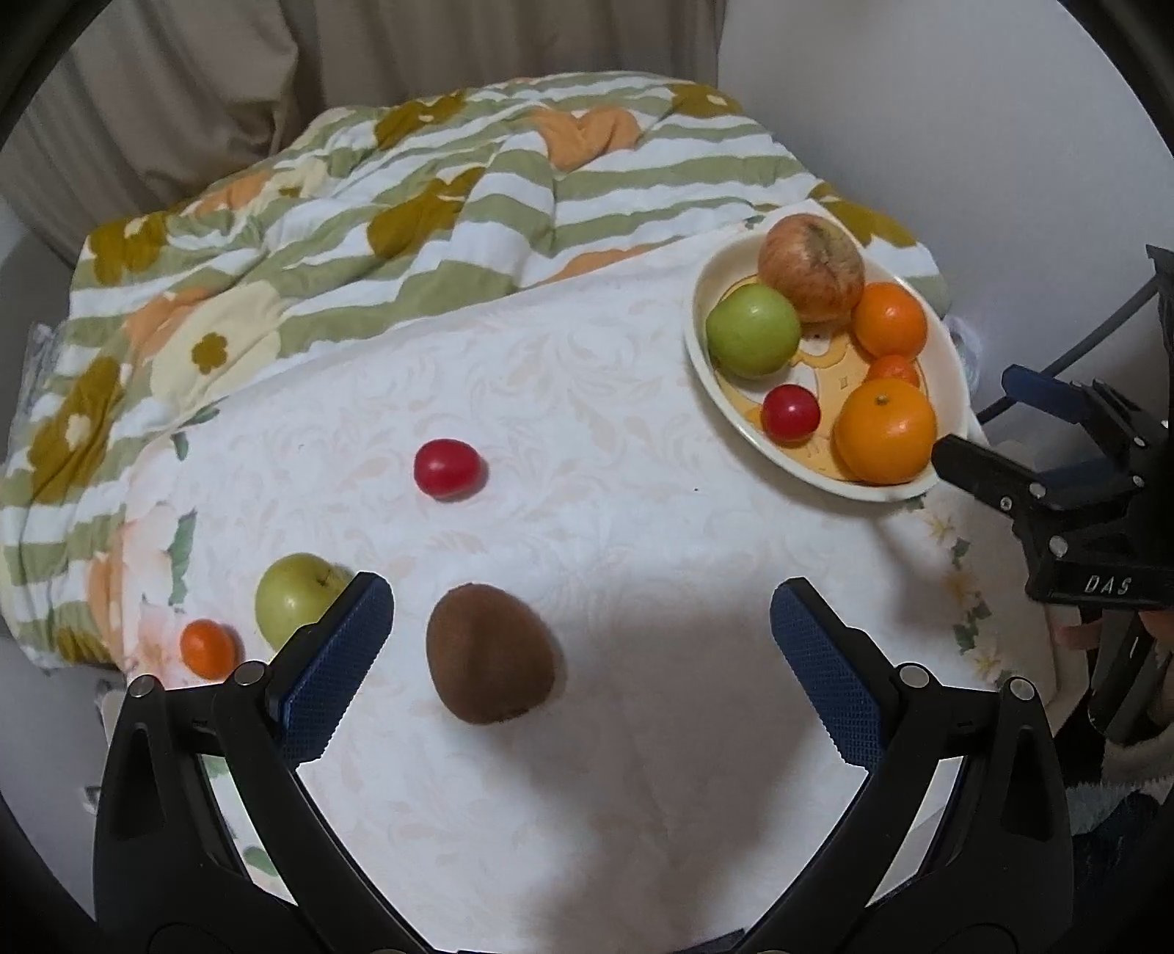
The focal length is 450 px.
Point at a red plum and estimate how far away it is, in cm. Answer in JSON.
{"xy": [448, 470], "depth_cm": 21.7}
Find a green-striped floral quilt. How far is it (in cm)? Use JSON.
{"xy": [412, 191], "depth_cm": 62.1}
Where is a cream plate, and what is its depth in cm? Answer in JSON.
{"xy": [701, 353], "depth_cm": 22.5}
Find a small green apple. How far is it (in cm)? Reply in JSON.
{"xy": [298, 595], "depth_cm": 16.4}
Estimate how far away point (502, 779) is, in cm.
17.1
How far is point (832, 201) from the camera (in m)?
0.483
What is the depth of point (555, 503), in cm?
23.0
